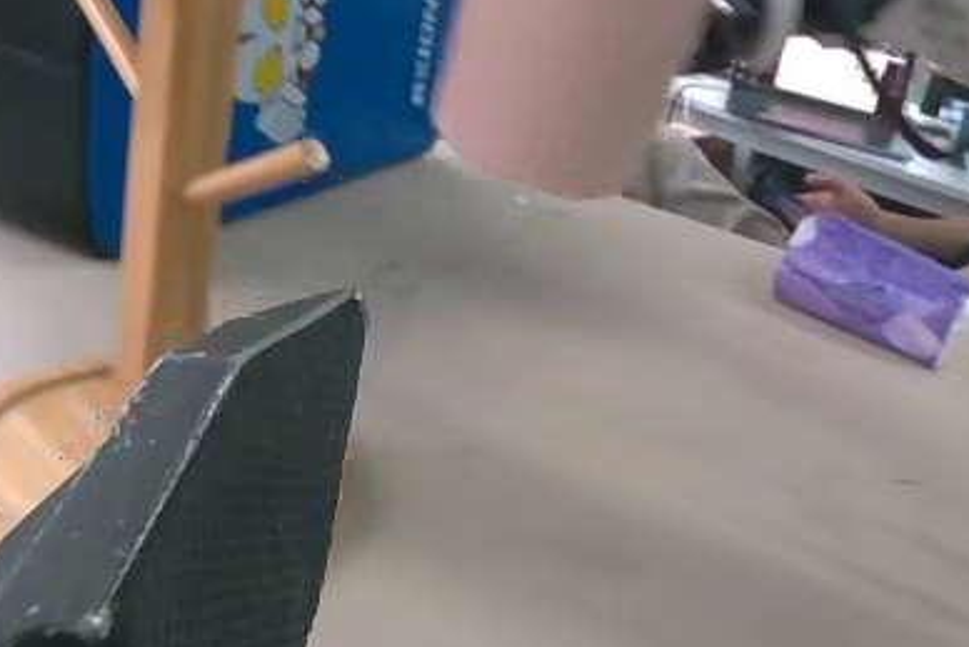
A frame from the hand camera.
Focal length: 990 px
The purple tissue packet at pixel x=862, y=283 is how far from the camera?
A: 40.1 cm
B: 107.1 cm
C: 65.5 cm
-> C
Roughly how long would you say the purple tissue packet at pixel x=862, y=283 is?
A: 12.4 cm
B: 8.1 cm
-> A
